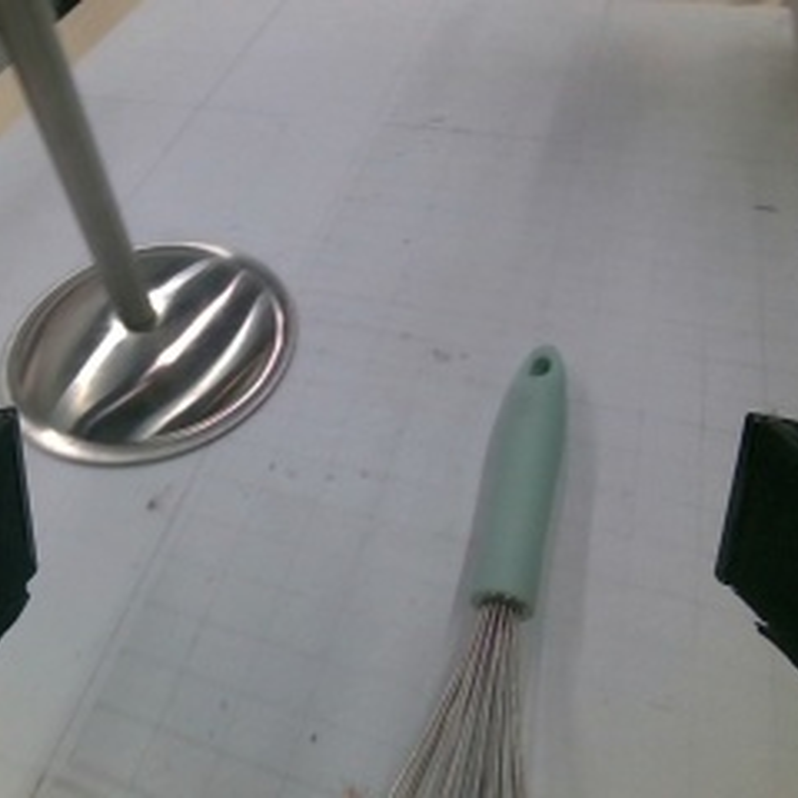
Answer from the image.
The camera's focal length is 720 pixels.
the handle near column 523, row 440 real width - 25 millimetres
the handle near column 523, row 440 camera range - 278 millimetres
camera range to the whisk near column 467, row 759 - 230 millimetres
